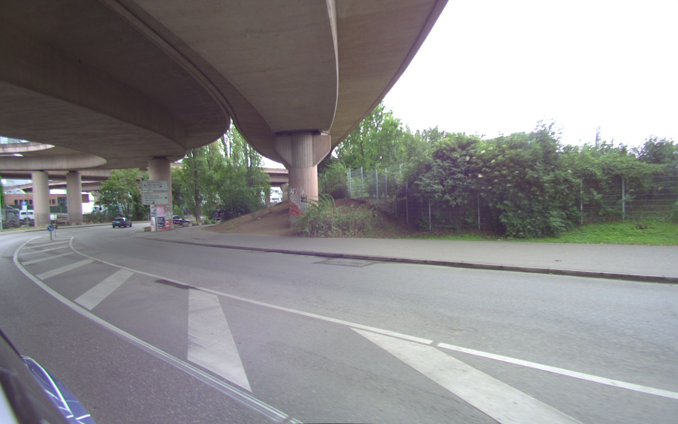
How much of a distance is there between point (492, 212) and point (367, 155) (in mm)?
38677

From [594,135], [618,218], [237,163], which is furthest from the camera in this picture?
[237,163]

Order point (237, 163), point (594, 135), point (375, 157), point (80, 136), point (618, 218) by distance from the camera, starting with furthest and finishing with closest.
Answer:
point (237, 163) → point (375, 157) → point (80, 136) → point (594, 135) → point (618, 218)

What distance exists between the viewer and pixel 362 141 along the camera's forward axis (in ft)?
181

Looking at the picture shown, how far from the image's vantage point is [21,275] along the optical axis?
9626 mm

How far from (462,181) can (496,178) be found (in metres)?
1.63

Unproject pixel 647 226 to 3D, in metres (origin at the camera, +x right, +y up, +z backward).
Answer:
(10.78, -0.53, -12.12)

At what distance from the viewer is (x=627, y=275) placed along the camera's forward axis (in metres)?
7.25

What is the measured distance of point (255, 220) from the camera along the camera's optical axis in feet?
98.3

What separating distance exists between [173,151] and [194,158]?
2735 centimetres

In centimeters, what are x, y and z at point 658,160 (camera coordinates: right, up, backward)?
(1217, 183, -1319)

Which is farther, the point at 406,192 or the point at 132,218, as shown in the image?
the point at 132,218

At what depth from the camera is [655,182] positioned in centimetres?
1360

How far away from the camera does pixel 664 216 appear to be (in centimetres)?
1252

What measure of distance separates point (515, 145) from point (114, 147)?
87.0 feet

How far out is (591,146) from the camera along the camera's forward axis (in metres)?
14.5

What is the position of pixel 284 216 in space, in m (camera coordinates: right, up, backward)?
(-3.94, -0.40, -28.34)

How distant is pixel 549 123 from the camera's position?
13734 millimetres

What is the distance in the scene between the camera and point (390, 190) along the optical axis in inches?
778

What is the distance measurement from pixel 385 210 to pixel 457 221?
5694mm

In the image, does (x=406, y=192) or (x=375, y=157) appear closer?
(x=406, y=192)

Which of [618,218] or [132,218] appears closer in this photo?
[618,218]

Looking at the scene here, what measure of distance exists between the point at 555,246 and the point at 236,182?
3248 centimetres
